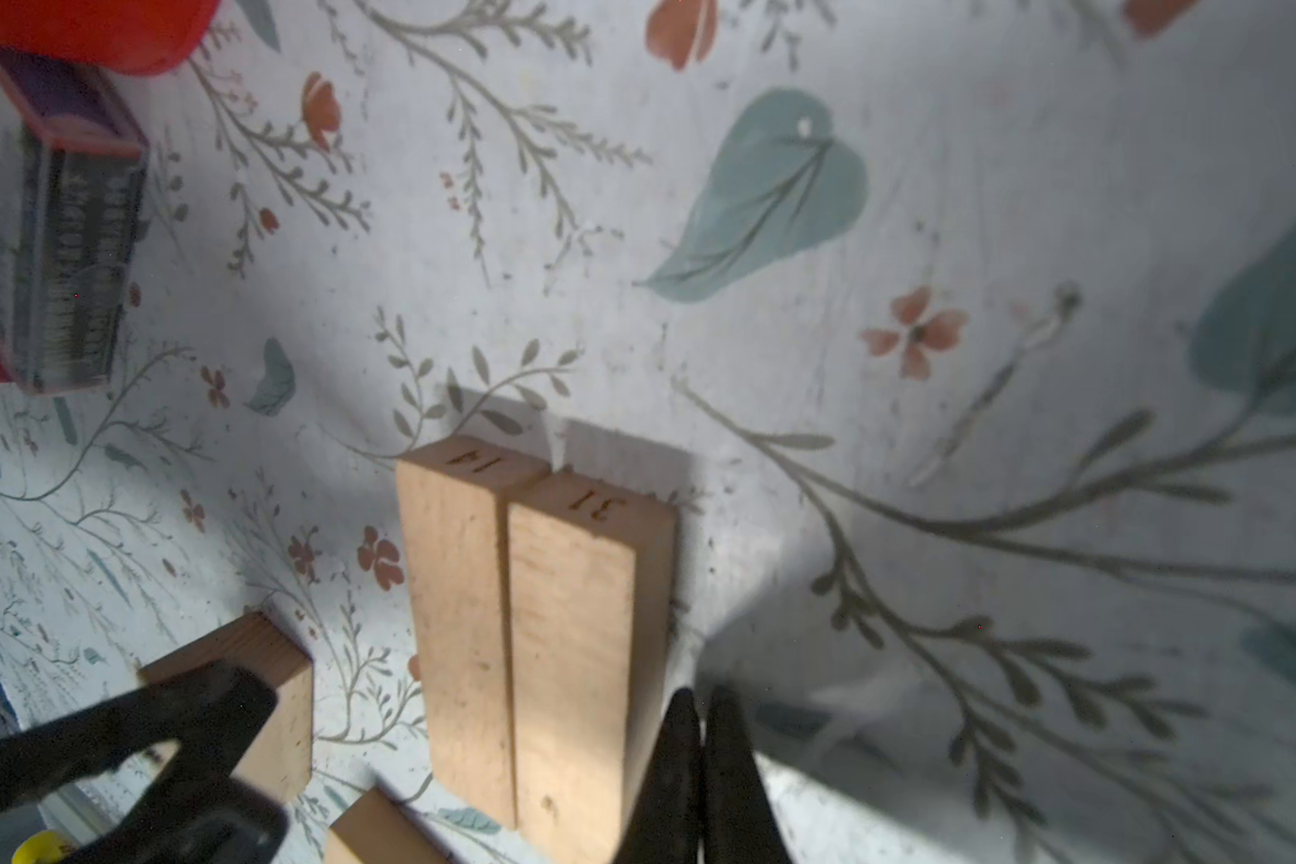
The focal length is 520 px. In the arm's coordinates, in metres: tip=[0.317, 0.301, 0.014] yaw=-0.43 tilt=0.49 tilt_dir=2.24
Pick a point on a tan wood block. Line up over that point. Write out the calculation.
Tan wood block: at (459, 480)
Going straight down, the gripper lands at: (704, 703)
Gap right in the image ≈ -0.038 m
Gap up in the image ≈ 0.042 m
Image right, in the arm's axes = (cos(yaw), sin(yaw)) = (cos(-0.43), sin(-0.43)) = (0.909, -0.417)
Image up, in the arm's axes = (-sin(yaw), cos(yaw)) = (0.417, 0.909)
Move = gap right × image right + gap up × image up = -0.038 × (0.909, -0.417) + 0.042 × (0.417, 0.909) = (-0.017, 0.054) m
Target = tip + move = (0.317, 0.301) + (-0.017, 0.054) = (0.300, 0.355) m
Distance to move = √((-0.017)² + 0.054²) = 0.057 m
Already lined up (within 0.02 m)? 0.057 ≥ 0.02, so no
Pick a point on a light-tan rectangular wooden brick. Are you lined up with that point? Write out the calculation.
Light-tan rectangular wooden brick: at (273, 767)
Going straight down, the gripper lands at: (704, 703)
Gap right in the image ≈ -0.145 m
Gap up in the image ≈ -0.068 m
Image right, in the arm's axes = (cos(yaw), sin(yaw)) = (cos(-0.43), sin(-0.43)) = (0.909, -0.417)
Image up, in the arm's axes = (-sin(yaw), cos(yaw)) = (0.417, 0.909)
Move = gap right × image right + gap up × image up = -0.145 × (0.909, -0.417) + (-0.068) × (0.417, 0.909) = (-0.160, -0.001) m
Target = tip + move = (0.317, 0.301) + (-0.160, -0.001) = (0.157, 0.300) m
Distance to move = √((-0.160)² + (-0.001)²) = 0.160 m
Lined up (within 0.02 m)? 0.160 ≥ 0.02, so no
